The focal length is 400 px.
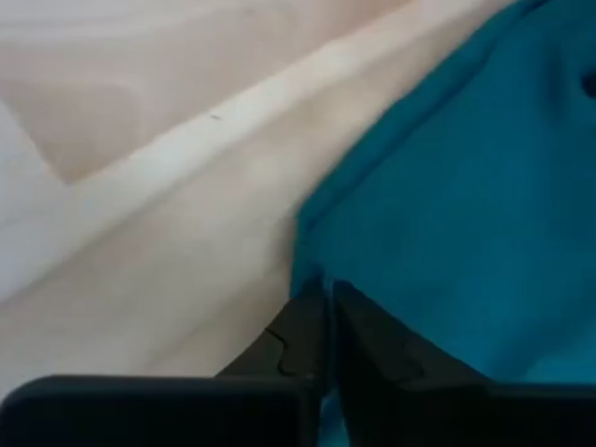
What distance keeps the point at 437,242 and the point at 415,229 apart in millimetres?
10

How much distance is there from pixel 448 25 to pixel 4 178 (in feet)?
0.466

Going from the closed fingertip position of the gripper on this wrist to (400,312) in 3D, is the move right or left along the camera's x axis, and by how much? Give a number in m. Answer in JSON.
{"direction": "right", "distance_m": 0.025}

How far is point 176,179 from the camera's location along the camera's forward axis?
0.322ft

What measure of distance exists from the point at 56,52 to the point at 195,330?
7.1 centimetres

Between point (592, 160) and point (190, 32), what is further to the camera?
point (592, 160)

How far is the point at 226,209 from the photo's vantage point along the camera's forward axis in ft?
0.343

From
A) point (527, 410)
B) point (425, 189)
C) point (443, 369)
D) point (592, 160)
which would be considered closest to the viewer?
point (527, 410)

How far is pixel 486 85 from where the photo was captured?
14.4 cm

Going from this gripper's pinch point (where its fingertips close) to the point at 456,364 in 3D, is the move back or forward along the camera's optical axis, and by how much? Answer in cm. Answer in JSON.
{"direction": "back", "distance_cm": 4.6}

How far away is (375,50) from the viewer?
0.415ft

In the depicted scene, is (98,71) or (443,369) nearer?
(443,369)

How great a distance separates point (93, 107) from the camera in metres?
0.089

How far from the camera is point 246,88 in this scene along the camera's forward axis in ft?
0.349

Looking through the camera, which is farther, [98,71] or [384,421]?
[98,71]

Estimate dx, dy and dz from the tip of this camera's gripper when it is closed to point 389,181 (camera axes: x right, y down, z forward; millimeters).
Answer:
(22, -33, 17)

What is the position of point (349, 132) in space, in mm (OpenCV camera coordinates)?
(15, -28, 123)

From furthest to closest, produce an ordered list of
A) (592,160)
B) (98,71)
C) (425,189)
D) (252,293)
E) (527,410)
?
1. (592,160)
2. (425,189)
3. (252,293)
4. (98,71)
5. (527,410)

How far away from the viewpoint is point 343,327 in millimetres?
85

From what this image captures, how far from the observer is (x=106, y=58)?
0.294 ft

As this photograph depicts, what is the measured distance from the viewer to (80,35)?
8.7 centimetres

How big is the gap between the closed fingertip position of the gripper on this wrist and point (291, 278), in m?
0.011

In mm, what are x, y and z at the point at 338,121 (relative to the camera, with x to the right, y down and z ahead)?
(12, -30, 121)

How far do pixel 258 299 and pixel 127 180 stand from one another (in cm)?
4.6

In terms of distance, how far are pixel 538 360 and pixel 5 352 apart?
0.169 meters

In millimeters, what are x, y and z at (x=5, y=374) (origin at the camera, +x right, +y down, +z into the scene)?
(-62, 32, 82)

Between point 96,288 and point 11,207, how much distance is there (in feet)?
0.080
